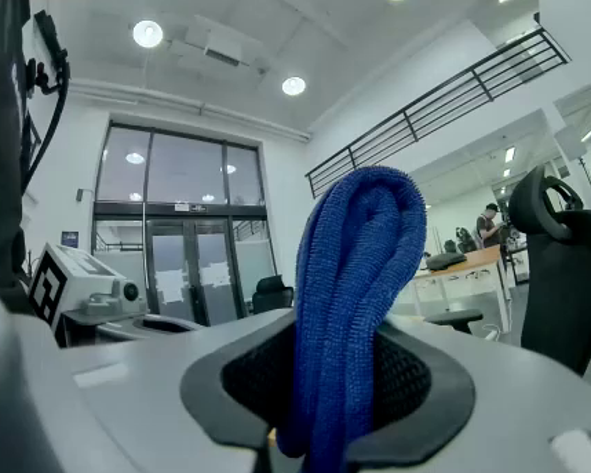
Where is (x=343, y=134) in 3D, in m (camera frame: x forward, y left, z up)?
(4.627, -1.148, 2.522)

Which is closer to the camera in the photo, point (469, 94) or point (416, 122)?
point (469, 94)

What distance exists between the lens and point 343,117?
181.33 inches

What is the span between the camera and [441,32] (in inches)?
89.88

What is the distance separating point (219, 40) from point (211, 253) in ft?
13.103

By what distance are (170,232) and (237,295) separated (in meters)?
1.817

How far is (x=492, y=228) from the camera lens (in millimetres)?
2406

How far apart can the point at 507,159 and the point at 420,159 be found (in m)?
2.672

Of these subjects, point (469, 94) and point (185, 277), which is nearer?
point (469, 94)

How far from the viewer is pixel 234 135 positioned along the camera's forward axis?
15.276 ft

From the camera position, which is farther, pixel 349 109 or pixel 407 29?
pixel 349 109

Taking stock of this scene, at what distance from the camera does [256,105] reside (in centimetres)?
474.8

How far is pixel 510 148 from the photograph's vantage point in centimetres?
254.6

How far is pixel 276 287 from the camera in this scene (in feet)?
7.729

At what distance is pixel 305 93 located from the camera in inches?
182.32

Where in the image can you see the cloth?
(356, 276)

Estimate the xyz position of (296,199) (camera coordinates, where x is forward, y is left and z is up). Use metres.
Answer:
(5.462, -0.024, 0.985)

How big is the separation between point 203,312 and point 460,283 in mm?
5778
